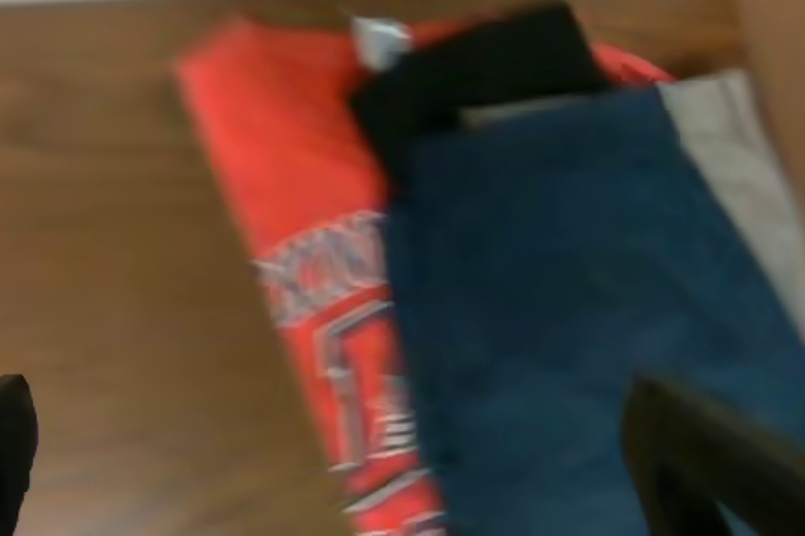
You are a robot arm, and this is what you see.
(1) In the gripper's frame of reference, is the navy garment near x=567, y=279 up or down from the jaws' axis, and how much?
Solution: You'd move 12.0 centimeters down.
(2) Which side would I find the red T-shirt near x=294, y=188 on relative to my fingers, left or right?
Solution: Left, as far as I can tell.
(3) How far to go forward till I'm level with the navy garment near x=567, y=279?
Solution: The navy garment near x=567, y=279 is 23.6 centimeters ahead.
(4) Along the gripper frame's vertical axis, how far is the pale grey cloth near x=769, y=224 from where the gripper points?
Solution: Shift 10.3 centimeters down.
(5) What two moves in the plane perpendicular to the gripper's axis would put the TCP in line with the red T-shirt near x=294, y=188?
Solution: Shift 2.0 centimeters to the left and 7.7 centimeters down.
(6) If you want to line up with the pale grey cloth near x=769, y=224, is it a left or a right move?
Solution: Hmm, right.
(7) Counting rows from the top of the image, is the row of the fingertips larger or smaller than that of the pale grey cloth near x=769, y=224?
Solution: The row number is larger for the fingertips.
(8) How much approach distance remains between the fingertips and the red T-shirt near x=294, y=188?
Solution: That'd be 27.5 centimeters.
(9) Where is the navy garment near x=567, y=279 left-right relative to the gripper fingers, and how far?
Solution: About 14.6 centimeters to the right.
